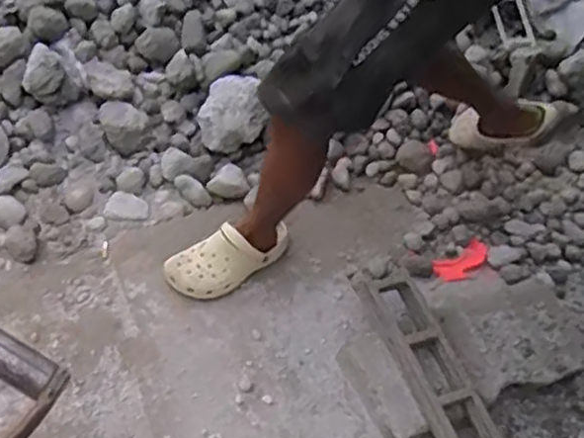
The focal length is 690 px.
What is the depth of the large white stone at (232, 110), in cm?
152.6
